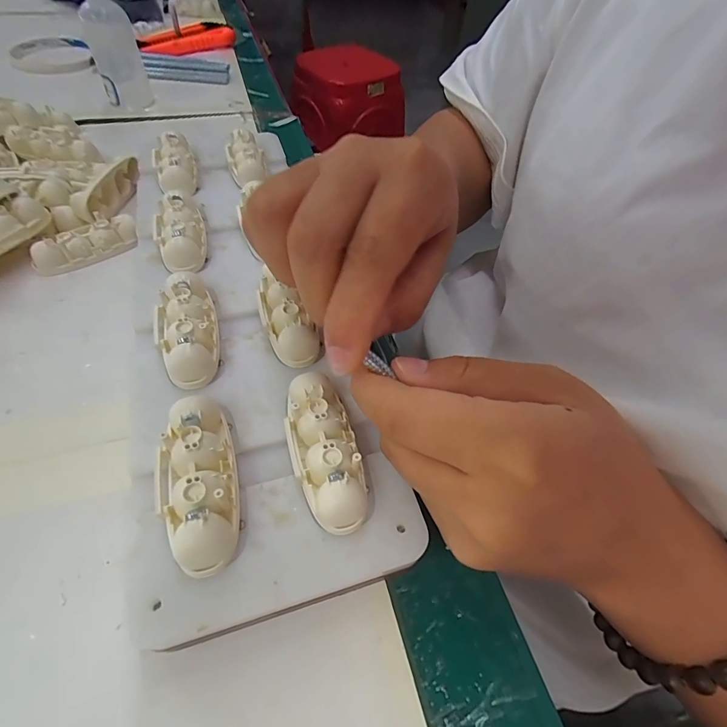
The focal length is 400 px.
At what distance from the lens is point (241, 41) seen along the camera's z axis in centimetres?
48.6

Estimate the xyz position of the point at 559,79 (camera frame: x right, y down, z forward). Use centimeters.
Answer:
(10.1, -14.6, 20.6)

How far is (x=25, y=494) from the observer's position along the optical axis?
0.160 meters

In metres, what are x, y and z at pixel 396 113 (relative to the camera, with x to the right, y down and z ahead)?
(0.109, -0.824, 1.314)

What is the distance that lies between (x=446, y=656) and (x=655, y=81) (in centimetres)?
22.6

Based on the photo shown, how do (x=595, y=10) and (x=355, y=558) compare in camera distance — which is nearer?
(x=355, y=558)

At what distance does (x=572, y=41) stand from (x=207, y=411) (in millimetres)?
243

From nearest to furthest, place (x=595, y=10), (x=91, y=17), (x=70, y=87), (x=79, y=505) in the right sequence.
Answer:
1. (x=79, y=505)
2. (x=595, y=10)
3. (x=91, y=17)
4. (x=70, y=87)

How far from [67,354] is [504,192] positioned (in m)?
0.288

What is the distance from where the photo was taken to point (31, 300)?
223mm

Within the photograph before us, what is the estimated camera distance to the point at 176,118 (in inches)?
14.09

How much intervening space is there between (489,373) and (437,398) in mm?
26

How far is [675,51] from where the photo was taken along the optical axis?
0.489 ft

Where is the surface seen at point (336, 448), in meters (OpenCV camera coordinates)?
(-0.010, 0.031, 0.144)

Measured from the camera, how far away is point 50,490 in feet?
0.529

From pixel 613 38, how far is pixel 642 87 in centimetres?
3.8

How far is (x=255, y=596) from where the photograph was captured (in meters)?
0.126

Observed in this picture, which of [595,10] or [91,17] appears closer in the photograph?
[595,10]

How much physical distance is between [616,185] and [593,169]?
0.014 meters

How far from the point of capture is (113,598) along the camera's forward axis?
14.0 centimetres

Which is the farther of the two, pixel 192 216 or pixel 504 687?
pixel 192 216

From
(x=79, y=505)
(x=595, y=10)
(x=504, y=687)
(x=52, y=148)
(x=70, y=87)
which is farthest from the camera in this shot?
(x=70, y=87)

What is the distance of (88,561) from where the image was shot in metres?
0.147
